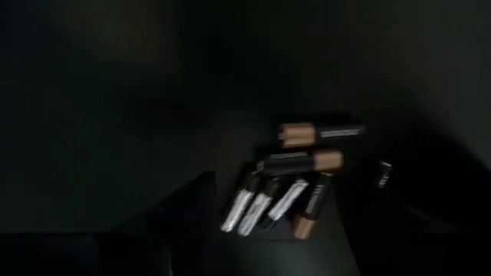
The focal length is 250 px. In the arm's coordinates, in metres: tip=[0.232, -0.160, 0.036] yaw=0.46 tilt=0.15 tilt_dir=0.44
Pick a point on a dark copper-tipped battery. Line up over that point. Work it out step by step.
Dark copper-tipped battery: pixel (292, 163)
Spot straight below the gripper: (254, 143)
Gap right in the picture ≈ 0.021 m
Gap up in the picture ≈ -0.009 m
Picture right, in the arm's axes = (cos(yaw), sin(yaw)) = (cos(0.46), sin(0.46)) = (0.896, 0.444)
Picture up, in the arm's axes = (-sin(yaw), cos(yaw)) = (-0.444, 0.896)
Move = gap right × picture right + gap up × picture up = 0.021 × (0.896, 0.444) + (-0.009) × (-0.444, 0.896) = (0.023, 0.001) m
New position = tip + move = (0.232, -0.160) + (0.023, 0.001) = (0.255, -0.159) m
Distance to move = √(0.023² + 0.001²) = 0.023 m
Lined up before moving (within 0.02 m)? 0.023 ≥ 0.02, so no
